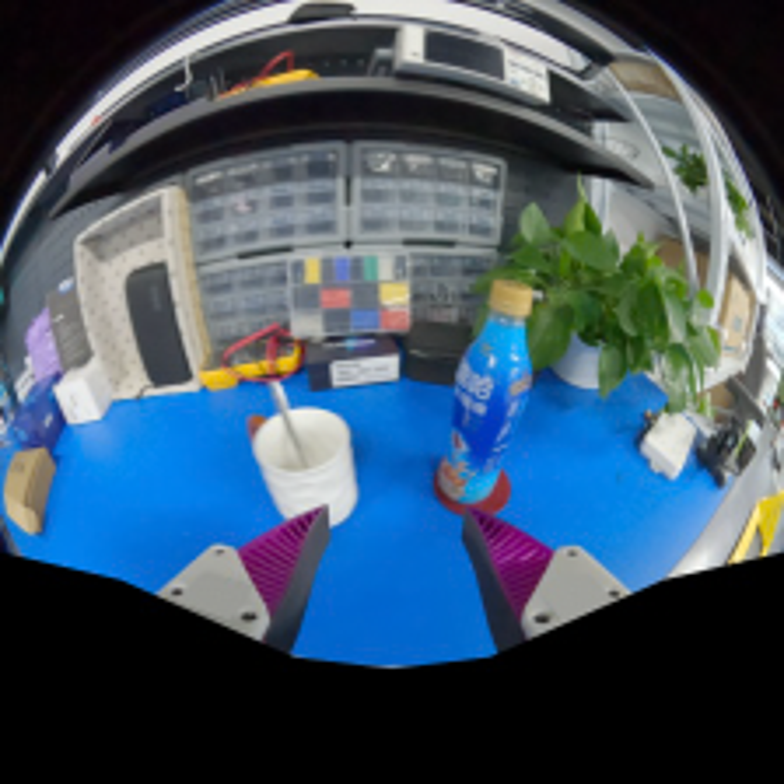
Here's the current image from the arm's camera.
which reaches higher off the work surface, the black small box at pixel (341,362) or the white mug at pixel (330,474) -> It's the white mug.
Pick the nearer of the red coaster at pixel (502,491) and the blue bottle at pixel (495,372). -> Closer: the blue bottle
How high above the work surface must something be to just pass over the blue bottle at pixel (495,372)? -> It reaches 0.221 m.
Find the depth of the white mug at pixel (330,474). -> 0.234 m, roughly.
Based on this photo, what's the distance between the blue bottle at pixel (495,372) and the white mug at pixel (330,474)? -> ~0.147 m
